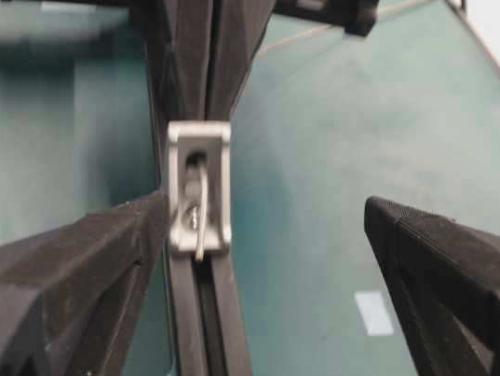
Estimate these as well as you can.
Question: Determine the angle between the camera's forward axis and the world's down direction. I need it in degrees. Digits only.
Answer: 44

